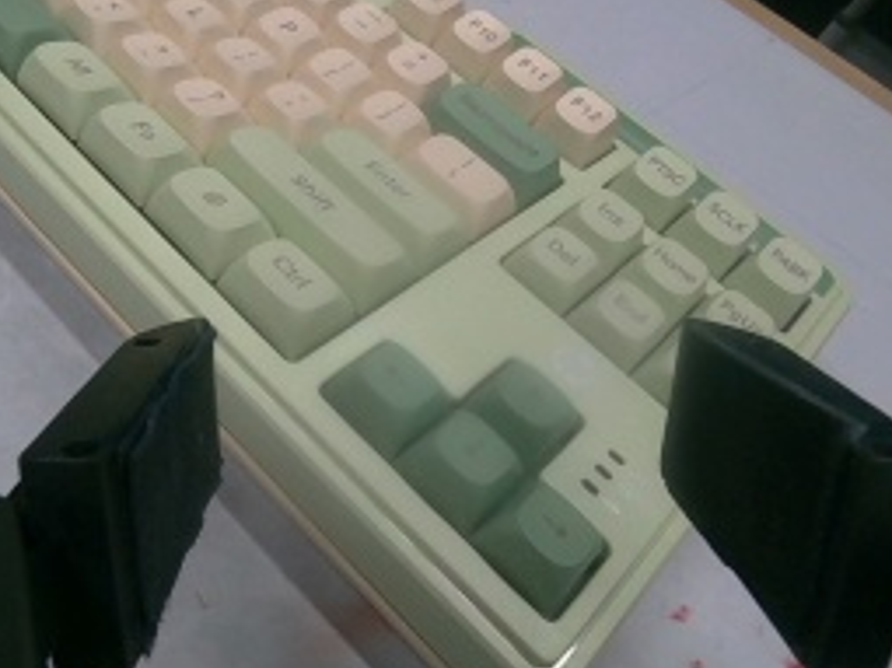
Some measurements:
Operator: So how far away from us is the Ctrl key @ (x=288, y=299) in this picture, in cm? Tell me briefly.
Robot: From the viewpoint of this photo, the Ctrl key @ (x=288, y=299) is 14.3 centimeters away.
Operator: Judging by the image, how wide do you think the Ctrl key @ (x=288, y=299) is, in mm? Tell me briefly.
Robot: Width-wise, the Ctrl key @ (x=288, y=299) comes in at 23 millimeters.
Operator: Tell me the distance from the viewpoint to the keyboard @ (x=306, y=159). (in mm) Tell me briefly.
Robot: The keyboard @ (x=306, y=159) has a depth from the camera of 174 millimeters.
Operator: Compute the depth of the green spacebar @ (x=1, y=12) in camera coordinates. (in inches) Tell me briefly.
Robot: Seen from the camera, the green spacebar @ (x=1, y=12) lies at a depth of 6.7 inches.
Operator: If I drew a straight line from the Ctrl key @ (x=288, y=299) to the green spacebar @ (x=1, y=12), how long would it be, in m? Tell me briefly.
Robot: The estimated distance from the green spacebar @ (x=1, y=12) to the Ctrl key @ (x=288, y=299) is 0.099 meters.
